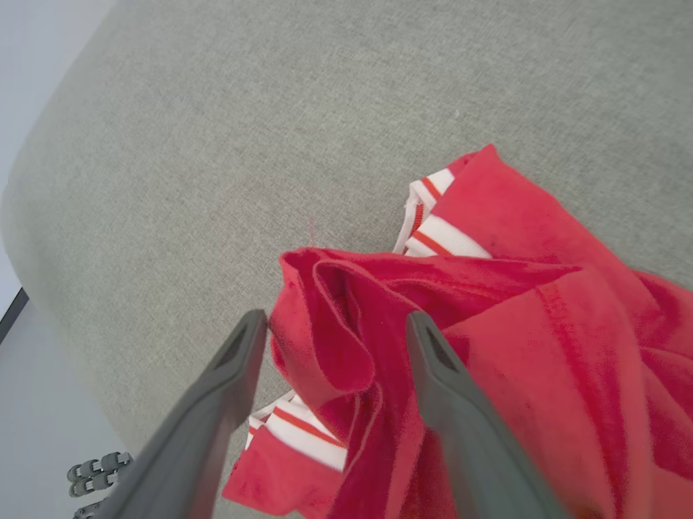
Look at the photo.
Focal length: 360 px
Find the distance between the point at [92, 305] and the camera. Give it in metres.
0.258
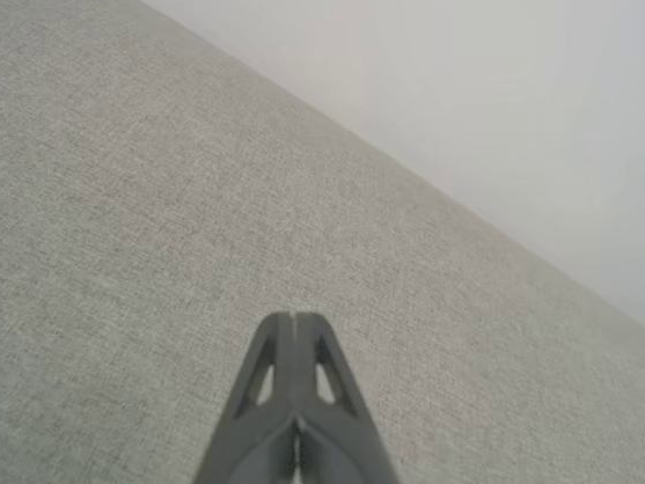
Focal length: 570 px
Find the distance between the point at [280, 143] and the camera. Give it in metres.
0.354
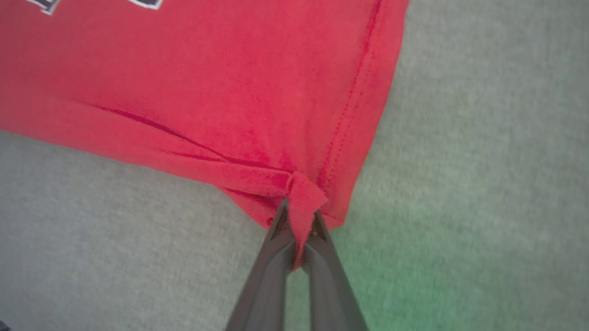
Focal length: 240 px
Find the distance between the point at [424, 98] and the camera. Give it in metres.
0.107
